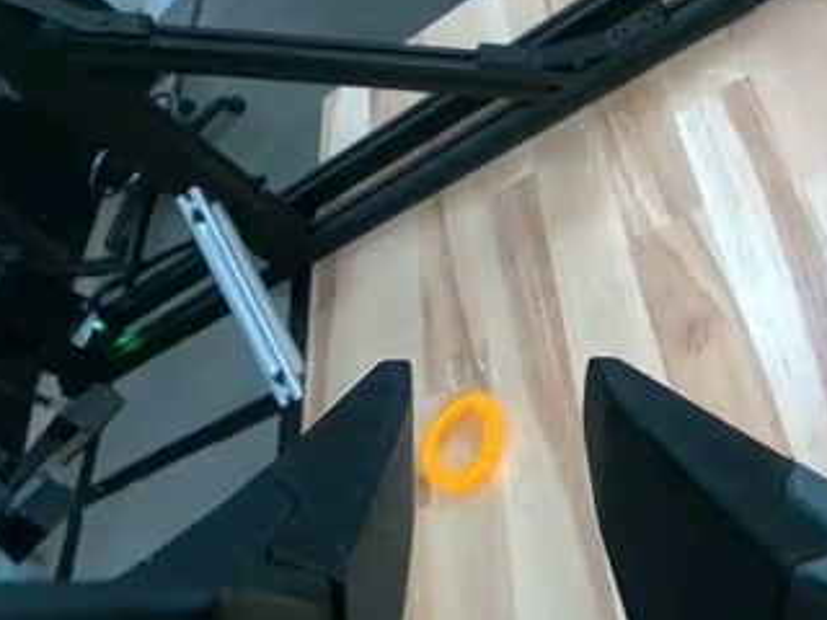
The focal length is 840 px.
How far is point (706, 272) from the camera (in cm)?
39.4
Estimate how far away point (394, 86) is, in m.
0.493
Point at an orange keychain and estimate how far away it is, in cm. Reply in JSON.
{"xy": [476, 406], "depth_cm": 43.7}
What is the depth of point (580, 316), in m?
0.430
